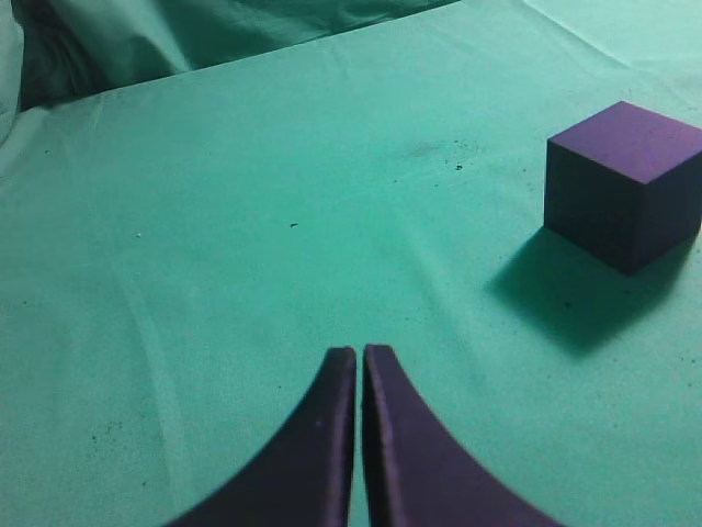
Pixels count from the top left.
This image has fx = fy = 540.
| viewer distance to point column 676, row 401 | 240mm |
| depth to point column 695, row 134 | 281mm |
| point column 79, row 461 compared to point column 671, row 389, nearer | Point column 671, row 389 |
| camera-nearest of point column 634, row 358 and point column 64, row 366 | Point column 634, row 358 |
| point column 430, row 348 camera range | 291mm |
